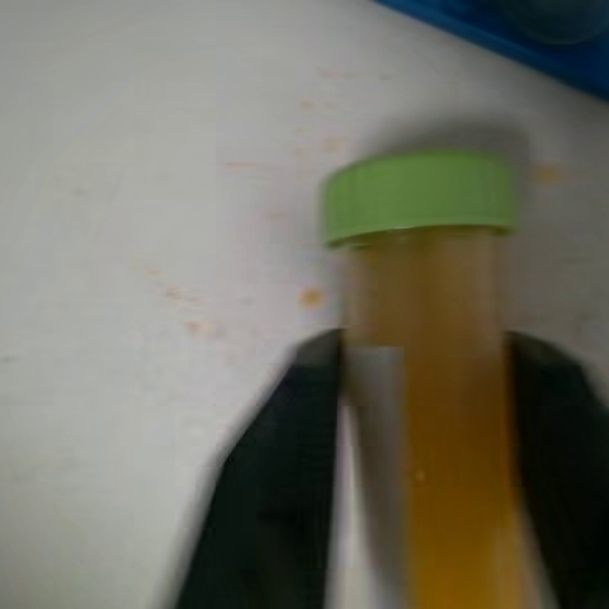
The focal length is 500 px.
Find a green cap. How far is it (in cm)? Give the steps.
Position in the image: (419, 197)
Edge pixels: (321, 203), (512, 188)
Size in pixels = sqrt((512 - 321)**2 + (203 - 188)**2) = 192 px
Actual size ~ 3.4 cm
Distance from the camera = focal length * actual size / size in pixels = 500 * 3.4 / 192 = 8.9 cm
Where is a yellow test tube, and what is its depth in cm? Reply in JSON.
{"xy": [445, 420], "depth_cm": 8.1}
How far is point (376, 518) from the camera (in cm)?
8.5
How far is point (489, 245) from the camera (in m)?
0.088
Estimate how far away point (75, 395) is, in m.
0.130
